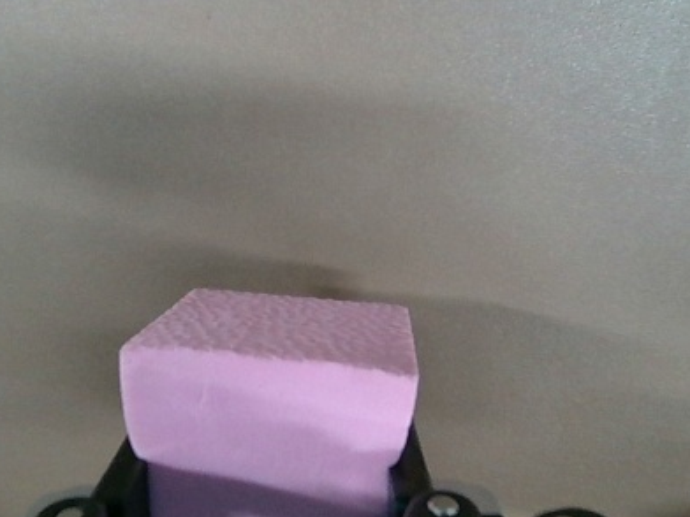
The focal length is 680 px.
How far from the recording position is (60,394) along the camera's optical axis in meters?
0.254

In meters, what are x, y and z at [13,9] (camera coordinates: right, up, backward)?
(-0.113, 0.085, -0.220)

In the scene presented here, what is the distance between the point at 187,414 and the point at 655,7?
0.173m

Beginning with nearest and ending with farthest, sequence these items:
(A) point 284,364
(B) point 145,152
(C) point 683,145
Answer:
(A) point 284,364 < (C) point 683,145 < (B) point 145,152

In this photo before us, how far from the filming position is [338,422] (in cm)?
12.7

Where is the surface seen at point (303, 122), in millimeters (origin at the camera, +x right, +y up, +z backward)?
(-14, 44, -218)

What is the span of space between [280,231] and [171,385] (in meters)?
0.107

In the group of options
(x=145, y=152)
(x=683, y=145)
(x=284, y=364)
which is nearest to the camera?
(x=284, y=364)

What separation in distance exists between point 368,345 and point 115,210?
0.429ft

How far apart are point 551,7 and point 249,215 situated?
0.116m

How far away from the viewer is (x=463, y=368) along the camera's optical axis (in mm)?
232

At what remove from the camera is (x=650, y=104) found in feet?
0.672

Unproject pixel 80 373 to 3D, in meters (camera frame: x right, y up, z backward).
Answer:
(-0.097, -0.042, -0.251)

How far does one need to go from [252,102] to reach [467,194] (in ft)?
0.247

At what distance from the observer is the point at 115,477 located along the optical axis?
0.432 feet

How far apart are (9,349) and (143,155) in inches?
3.62

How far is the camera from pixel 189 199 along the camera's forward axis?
22.9 cm

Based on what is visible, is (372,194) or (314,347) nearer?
(314,347)

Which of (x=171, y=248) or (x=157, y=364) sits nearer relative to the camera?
(x=157, y=364)

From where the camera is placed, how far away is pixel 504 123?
21.1 centimetres

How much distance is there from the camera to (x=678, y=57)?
0.200 metres

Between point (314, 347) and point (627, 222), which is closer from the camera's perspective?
point (314, 347)

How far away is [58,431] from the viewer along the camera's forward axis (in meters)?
0.258
